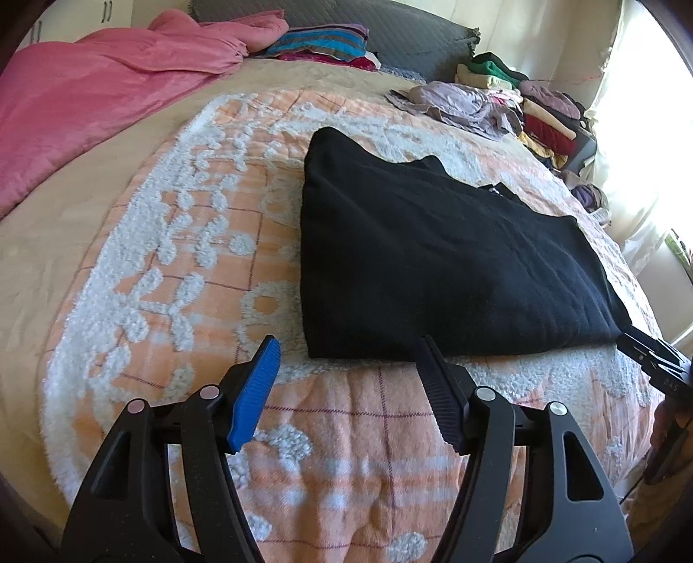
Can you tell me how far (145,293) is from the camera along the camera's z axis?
13.7cm

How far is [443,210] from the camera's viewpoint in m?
0.23

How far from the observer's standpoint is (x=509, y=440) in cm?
5.0

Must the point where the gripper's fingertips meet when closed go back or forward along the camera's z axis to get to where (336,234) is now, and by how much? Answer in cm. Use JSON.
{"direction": "forward", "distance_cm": 3.8}

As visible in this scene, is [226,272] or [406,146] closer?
[226,272]

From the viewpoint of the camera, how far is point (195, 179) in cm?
21.8

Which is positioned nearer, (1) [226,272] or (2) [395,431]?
(2) [395,431]

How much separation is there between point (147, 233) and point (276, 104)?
1.108 feet

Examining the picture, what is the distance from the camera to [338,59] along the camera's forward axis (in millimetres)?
1157

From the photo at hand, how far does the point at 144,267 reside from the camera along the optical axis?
0.489 feet

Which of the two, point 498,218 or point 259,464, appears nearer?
point 259,464

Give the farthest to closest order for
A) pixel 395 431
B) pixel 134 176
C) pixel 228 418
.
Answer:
pixel 134 176 → pixel 395 431 → pixel 228 418

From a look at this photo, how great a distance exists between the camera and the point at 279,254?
18.4 centimetres

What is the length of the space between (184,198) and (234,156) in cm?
8.6

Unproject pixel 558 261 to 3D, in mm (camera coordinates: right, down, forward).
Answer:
(236, -17, 227)

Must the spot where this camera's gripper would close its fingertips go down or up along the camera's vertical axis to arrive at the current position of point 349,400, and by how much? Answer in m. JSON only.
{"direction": "down", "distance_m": 0.028}

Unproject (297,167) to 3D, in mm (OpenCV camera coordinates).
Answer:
(-50, -114, 261)

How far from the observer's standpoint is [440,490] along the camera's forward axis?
0.10 meters

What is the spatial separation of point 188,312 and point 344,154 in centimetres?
18.7

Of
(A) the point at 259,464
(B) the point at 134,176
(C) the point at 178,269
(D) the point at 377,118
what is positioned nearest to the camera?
(A) the point at 259,464

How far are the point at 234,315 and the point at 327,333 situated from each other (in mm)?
59

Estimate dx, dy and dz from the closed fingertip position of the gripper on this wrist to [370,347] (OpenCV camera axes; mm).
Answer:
(13, 1, 0)

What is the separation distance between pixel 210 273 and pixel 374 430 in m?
0.14

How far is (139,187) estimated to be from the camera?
7.77 inches

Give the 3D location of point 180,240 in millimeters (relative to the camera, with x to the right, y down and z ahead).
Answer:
(-124, -27, 172)

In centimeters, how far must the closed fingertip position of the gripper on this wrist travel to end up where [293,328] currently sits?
3.6

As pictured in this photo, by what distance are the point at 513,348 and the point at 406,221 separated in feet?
0.40
